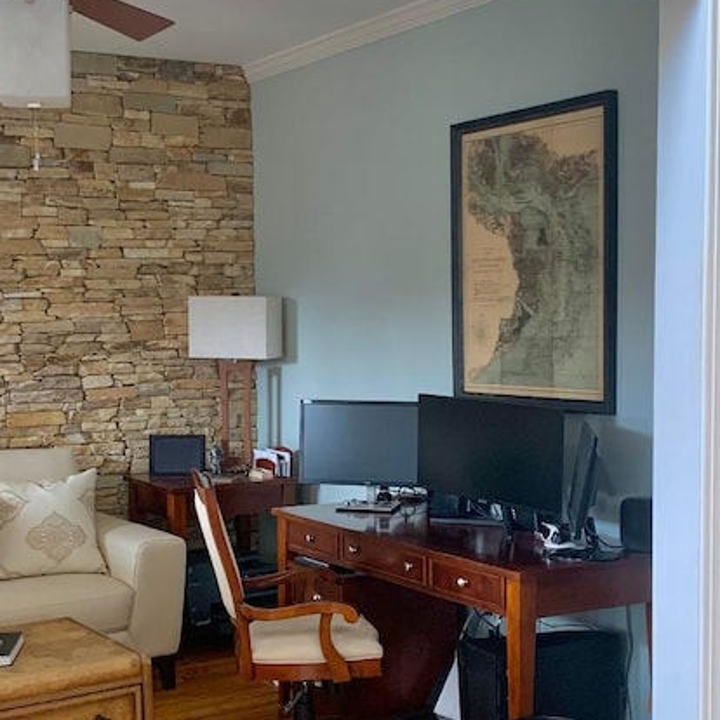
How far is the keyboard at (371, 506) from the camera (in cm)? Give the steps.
Edge pixels: (336, 507), (400, 508)
True span ≈ 23.8 cm
Span in pixels = √((400 - 336)² + (508 - 507)²) = 64 px
Focal length ≈ 1260 px
Depth = focal length × true span / span in pixels = 1260 × 23.8 / 64 = 468.6 cm
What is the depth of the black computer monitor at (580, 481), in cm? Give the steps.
Edge pixels: (593, 429), (573, 540)
True span ≈ 33.6 cm
Span in pixels = √((593 - 573)² + (540 - 429)²) = 113 px
Depth = focal length × true span / span in pixels = 1260 × 33.6 / 113 = 374.7 cm
